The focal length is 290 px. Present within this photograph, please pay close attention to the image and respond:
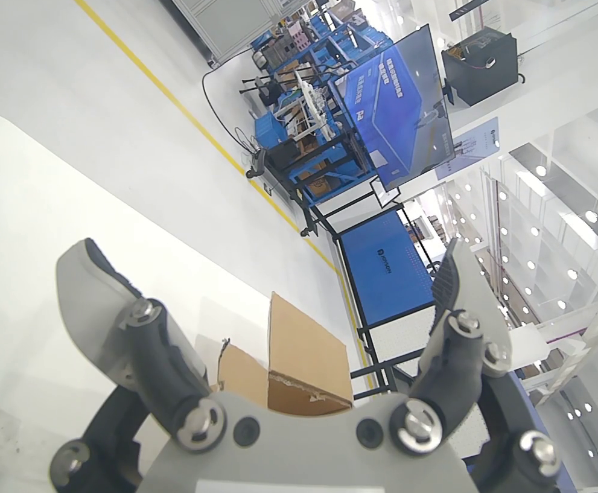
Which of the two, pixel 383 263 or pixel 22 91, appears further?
pixel 383 263

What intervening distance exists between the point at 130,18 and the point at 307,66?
273.7cm

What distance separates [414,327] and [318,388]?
2973 millimetres

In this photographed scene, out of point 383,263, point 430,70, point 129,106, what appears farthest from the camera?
point 383,263

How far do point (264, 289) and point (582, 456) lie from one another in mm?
6857

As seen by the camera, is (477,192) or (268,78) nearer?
(268,78)

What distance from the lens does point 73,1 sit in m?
1.466

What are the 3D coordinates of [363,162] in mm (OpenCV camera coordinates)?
(654, -848, 2860)

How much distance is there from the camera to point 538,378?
16.096 feet

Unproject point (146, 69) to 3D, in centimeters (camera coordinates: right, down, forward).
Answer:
(-102.3, -118.2, 185.3)

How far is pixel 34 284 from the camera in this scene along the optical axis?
335 mm

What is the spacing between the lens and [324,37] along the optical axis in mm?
4096

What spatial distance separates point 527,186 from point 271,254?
459.6 centimetres

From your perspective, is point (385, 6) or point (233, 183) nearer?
point (233, 183)

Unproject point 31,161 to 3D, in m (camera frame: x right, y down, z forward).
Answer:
(-0.364, -0.115, 0.378)

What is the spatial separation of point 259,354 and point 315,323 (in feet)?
0.572

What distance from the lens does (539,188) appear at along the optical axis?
4.355 meters

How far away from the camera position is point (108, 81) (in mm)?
1504

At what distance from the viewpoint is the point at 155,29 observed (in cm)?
215.3

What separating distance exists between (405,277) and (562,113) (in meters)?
2.830

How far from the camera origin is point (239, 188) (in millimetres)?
2331

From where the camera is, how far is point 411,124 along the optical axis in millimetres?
2552

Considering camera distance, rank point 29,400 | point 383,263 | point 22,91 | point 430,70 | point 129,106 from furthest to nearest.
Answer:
1. point 383,263
2. point 430,70
3. point 129,106
4. point 22,91
5. point 29,400
